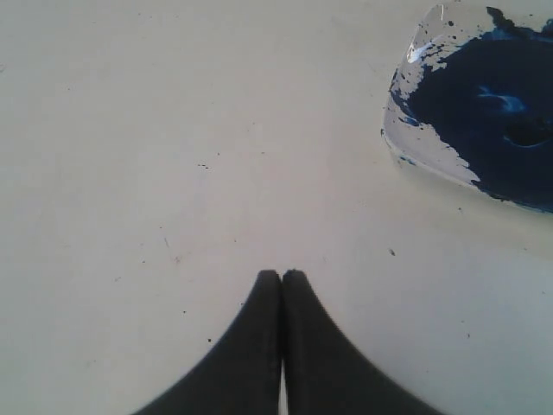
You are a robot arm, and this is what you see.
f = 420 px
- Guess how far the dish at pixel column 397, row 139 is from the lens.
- 25.5 centimeters.
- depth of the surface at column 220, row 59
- 33.7 centimeters.
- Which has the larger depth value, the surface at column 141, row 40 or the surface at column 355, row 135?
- The surface at column 141, row 40.
